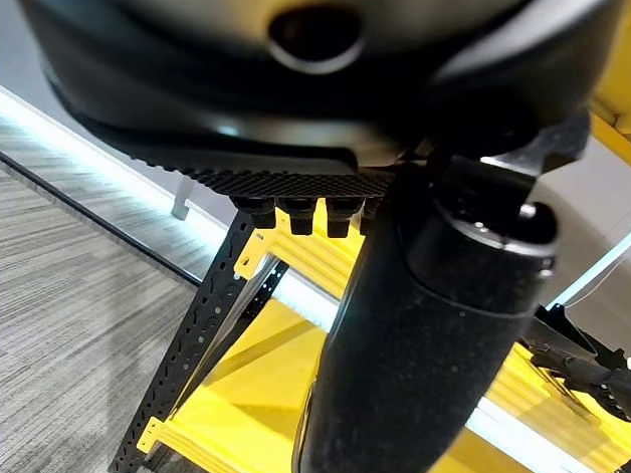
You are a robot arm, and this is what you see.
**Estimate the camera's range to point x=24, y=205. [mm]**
~927 mm.

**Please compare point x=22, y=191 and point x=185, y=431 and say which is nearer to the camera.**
Point x=185, y=431.

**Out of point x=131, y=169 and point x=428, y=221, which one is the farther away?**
Point x=131, y=169.

